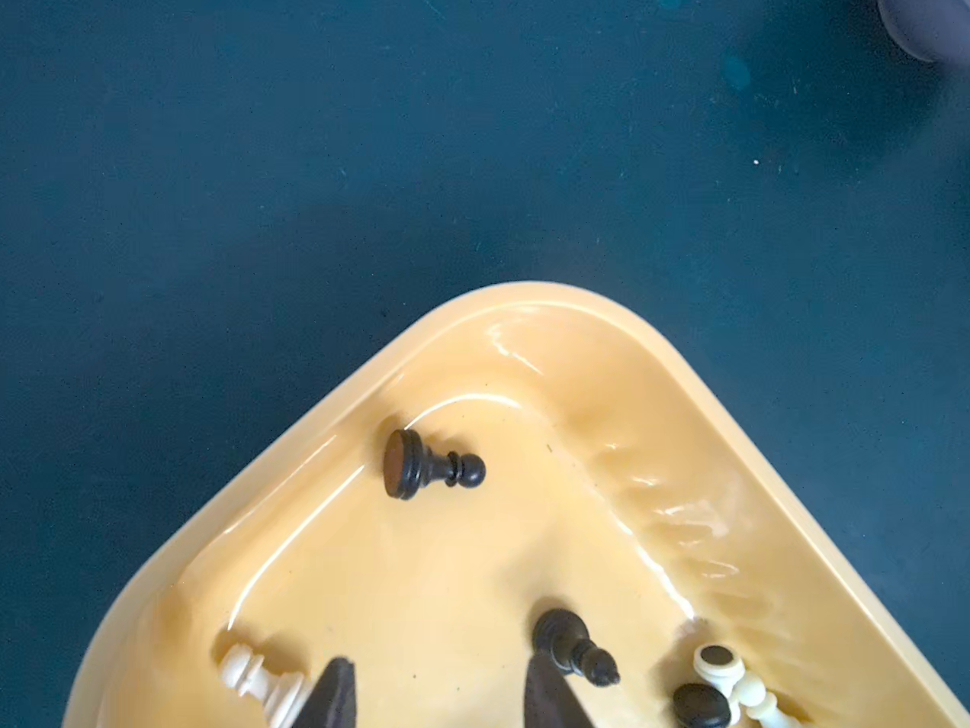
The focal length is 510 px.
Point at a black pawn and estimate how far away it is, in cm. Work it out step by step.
Location: (431, 468)
Endpoints: (383, 468), (471, 453)
Size in pixels = √((471 - 383)² + (468 - 453)²) = 89 px
Actual size ≈ 3.0 cm
Distance = focal length × actual size / size in pixels = 510 × 3.0 / 89 = 17.2 cm
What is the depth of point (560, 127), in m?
0.20
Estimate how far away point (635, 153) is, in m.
0.21
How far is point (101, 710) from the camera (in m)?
0.10
